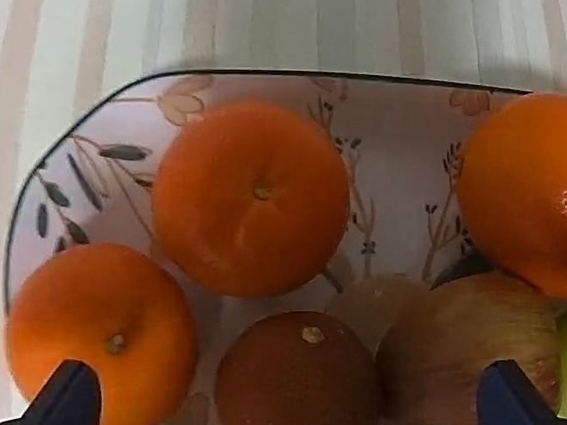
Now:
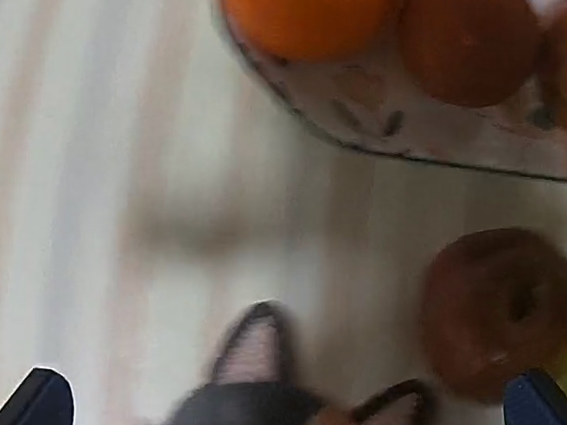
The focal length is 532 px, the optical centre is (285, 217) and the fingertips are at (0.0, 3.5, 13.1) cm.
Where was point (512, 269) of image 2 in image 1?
out of view
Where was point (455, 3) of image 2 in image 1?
[261, 382]
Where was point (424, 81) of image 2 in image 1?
out of view
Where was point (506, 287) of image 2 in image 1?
out of view
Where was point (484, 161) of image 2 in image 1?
out of view
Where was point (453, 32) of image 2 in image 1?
[261, 414]
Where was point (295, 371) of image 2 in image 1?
out of view
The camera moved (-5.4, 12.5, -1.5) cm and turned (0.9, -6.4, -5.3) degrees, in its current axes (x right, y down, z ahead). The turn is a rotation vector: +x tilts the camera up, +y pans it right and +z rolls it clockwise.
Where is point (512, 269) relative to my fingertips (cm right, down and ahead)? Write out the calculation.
In image 1: out of view, so can't triangulate
Estimated depth ≈ 15.6 cm
Right of the camera ≈ 7.1 cm
Down from the camera ≈ 1.7 cm
From the fingertips = (right, down, depth) - fingertips = (7.1, 1.7, 15.6) - (0.0, 3.5, 13.1) = (7.1, -1.8, 2.5) cm
Between the fingers? no
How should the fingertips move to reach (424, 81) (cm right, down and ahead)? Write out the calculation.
In image 1: out of view, so can't triangulate
Estimated depth ≈ 18.2 cm
Right of the camera ≈ 5.0 cm
Down from the camera ≈ -4.9 cm
From the fingertips = (right, down, depth) - fingertips = (5.0, -4.9, 18.2) - (0.0, 3.5, 13.1) = (5.0, -8.4, 5.1) cm
Between the fingers? no
